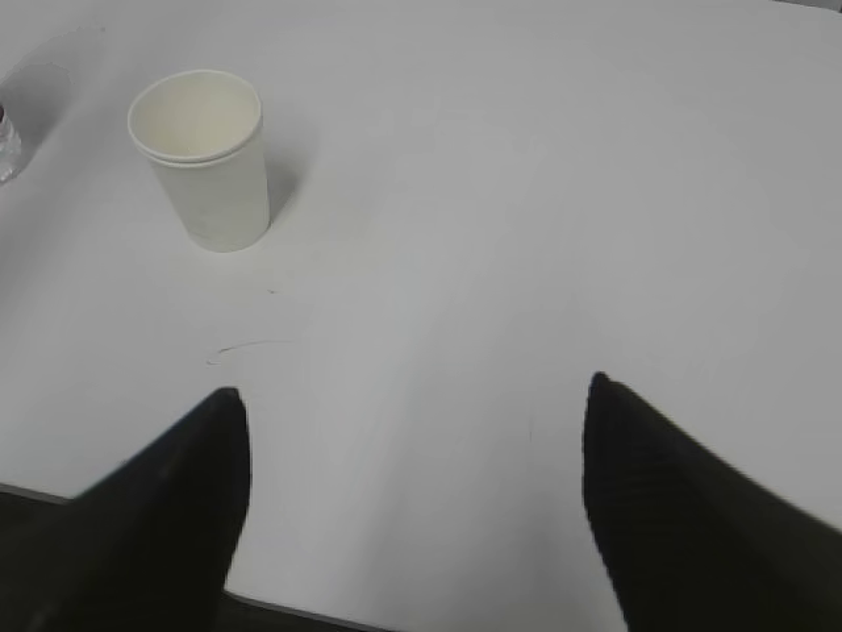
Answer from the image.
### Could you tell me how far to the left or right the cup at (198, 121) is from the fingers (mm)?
left: 125

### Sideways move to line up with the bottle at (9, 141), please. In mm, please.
left: 270

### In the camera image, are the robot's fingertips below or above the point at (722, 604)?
above

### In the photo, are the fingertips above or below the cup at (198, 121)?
below

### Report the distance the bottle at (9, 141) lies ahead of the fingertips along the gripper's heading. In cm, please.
35.3

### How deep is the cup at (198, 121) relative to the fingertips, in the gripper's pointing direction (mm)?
299

